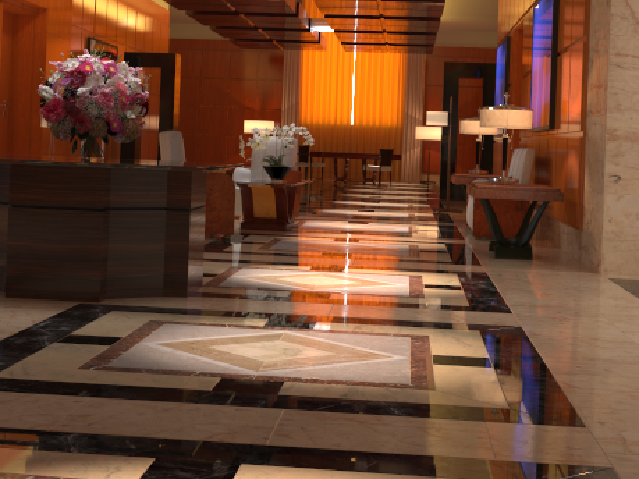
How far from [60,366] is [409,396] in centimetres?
133

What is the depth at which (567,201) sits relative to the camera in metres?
11.1

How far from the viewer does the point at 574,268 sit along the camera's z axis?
32.2 ft

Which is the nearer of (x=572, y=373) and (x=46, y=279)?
(x=572, y=373)

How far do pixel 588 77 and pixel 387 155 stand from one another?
59.4ft

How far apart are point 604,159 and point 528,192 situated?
91cm

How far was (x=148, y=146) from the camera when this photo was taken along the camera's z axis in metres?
26.1

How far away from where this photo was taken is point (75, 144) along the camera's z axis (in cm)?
699

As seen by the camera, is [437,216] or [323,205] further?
[323,205]

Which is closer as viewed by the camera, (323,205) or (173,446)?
(173,446)

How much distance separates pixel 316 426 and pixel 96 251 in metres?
2.92

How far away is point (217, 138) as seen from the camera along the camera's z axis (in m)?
34.3

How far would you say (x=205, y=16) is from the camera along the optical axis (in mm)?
23231

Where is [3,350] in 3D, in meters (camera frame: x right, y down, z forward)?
(-1.28, 0.45, 5.01)

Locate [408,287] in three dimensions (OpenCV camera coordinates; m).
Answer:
(0.56, 0.30, 7.93)

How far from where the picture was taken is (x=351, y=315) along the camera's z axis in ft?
21.4

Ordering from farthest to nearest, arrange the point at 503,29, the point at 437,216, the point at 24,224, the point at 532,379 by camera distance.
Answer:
the point at 503,29 → the point at 437,216 → the point at 24,224 → the point at 532,379

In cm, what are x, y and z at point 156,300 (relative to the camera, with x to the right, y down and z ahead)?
(-89, 33, 678)

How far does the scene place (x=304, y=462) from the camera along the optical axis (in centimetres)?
348

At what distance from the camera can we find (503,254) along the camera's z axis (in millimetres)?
10365

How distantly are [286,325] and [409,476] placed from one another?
8.91 feet

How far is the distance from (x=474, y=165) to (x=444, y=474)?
30.7 m

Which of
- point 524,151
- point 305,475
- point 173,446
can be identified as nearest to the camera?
point 305,475
